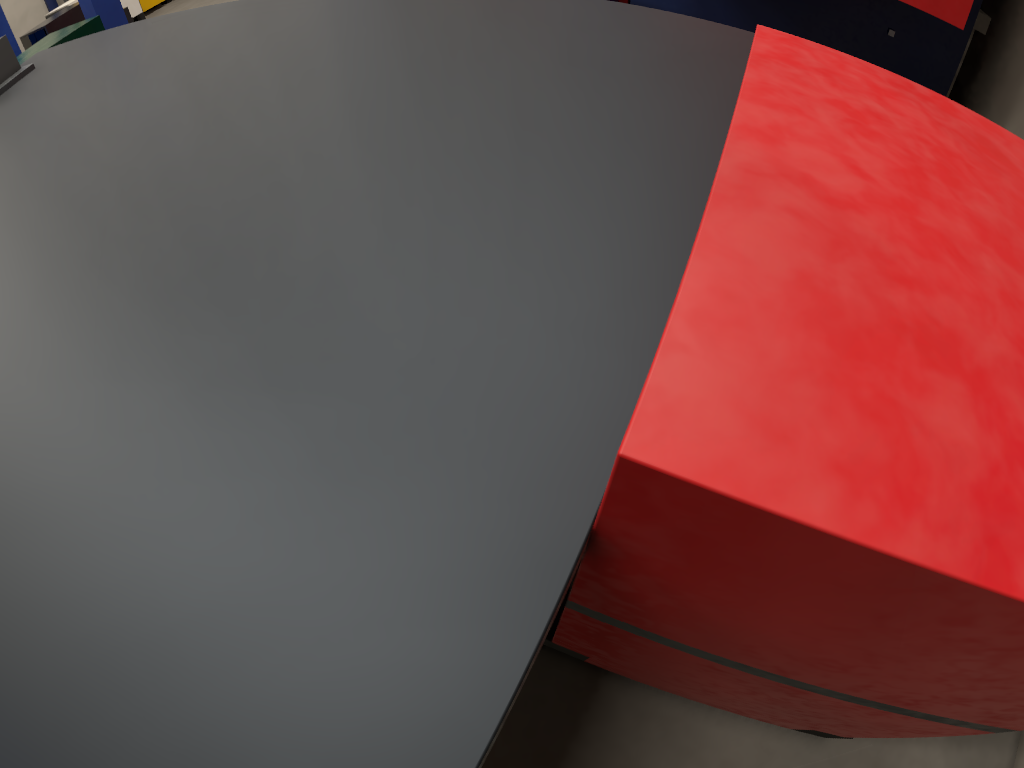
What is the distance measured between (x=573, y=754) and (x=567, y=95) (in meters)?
1.139

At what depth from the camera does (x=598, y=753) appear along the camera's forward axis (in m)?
0.884

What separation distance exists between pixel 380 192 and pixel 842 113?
1.507ft

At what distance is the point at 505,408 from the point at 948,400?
0.275 metres

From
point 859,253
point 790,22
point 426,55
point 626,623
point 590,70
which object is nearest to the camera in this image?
point 859,253

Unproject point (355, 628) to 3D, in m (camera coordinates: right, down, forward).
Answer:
(-0.089, 0.139, 0.273)

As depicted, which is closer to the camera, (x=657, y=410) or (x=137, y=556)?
(x=657, y=410)

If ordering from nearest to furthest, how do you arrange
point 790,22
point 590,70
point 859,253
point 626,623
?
point 859,253 → point 626,623 → point 590,70 → point 790,22

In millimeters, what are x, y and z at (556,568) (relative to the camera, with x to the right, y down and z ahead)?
(25, 105, 291)

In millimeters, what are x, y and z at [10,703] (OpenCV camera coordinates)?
(-378, 241, 220)

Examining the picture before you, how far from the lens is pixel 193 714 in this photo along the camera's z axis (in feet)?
0.782

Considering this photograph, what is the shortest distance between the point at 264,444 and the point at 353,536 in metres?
0.098

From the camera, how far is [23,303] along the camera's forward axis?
44.9 cm

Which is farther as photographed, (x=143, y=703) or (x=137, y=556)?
(x=137, y=556)

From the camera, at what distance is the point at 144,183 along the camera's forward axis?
554 mm

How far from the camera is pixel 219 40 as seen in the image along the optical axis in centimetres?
88.2

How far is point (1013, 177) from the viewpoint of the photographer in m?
0.363

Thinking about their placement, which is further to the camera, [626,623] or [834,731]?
[834,731]

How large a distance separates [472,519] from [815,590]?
20.4 centimetres

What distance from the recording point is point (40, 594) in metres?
0.271

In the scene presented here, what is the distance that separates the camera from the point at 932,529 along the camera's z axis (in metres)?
0.188

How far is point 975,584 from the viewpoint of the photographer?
0.561 ft

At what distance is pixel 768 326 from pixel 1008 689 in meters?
0.404
